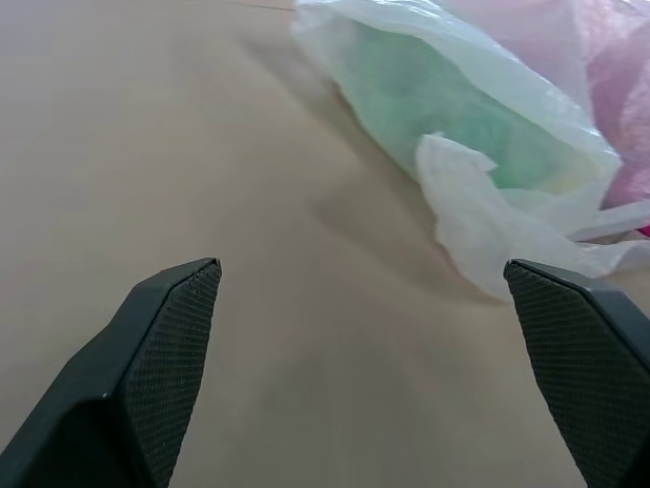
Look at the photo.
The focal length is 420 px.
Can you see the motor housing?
no
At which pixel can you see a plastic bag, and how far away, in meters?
(480,125), 0.190 m
